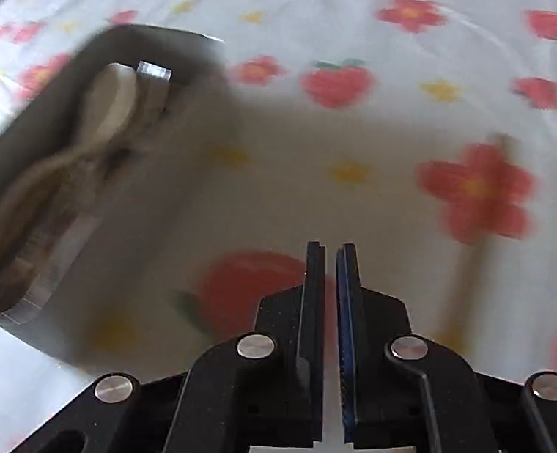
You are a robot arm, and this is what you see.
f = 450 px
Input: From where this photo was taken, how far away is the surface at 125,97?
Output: 270 millimeters
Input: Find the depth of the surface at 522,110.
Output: 261 millimeters
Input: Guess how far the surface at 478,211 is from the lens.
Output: 231 millimeters
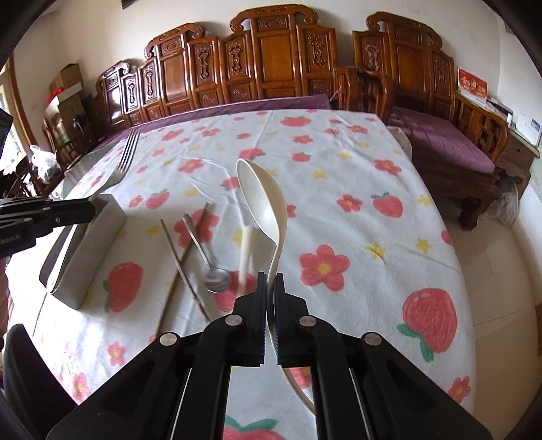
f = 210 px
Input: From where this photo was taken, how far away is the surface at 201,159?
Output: 411 millimeters
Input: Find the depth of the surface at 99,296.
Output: 216 millimeters
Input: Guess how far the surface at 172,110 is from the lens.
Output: 1205 millimeters
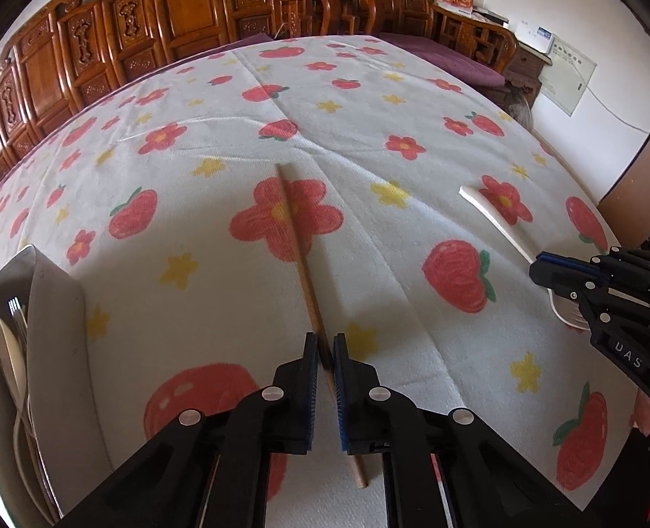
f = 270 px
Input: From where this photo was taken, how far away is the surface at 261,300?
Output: 140 millimeters
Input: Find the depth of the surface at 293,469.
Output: 98 millimeters
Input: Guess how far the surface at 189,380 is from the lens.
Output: 116 millimeters
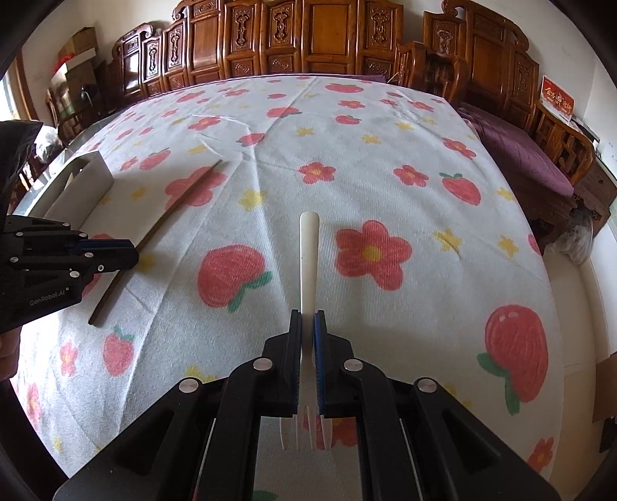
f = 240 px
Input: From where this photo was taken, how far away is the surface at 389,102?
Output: 346 millimeters
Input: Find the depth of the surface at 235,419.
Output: 54 millimeters
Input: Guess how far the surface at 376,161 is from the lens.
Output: 224 millimeters
